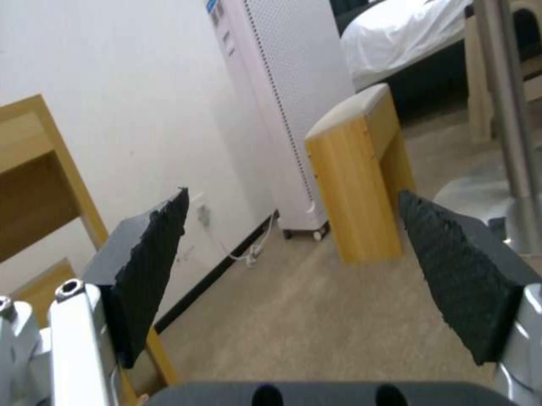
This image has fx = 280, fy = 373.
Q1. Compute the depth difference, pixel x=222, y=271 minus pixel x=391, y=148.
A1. Around 55 centimeters.

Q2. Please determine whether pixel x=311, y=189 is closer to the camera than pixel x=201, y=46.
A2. Yes.

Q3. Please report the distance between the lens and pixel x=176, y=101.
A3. Around 157 centimeters.

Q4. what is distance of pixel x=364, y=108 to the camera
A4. Around 87 centimeters.

